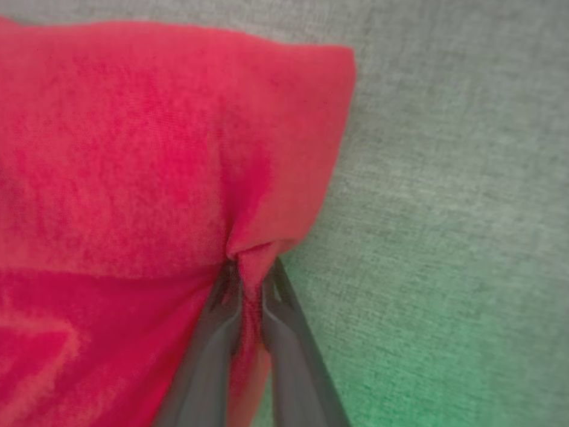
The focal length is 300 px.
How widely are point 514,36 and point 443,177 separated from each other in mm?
43

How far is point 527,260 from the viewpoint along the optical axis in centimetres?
8.8

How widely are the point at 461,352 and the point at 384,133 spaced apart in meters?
0.07

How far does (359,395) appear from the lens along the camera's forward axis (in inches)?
3.68

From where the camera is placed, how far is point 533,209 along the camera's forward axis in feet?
0.29

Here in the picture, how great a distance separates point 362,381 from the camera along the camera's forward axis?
0.306 feet

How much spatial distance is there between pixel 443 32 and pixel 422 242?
0.199 feet

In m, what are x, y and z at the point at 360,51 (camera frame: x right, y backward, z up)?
(0.023, -0.092, 0.049)

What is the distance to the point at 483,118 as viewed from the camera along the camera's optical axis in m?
0.09

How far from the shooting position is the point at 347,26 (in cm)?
9.2

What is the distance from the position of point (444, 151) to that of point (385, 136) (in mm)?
16

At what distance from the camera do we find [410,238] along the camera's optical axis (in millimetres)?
92

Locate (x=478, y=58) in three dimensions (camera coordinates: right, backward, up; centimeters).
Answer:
(5.4, -8.8, 4.3)

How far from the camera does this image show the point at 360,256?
3.68 inches

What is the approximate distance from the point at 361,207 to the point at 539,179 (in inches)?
1.86

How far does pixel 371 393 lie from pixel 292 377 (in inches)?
1.87

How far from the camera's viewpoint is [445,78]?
0.09 meters

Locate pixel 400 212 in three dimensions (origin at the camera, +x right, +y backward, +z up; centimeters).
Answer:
(3.4, -9.2, 0.0)
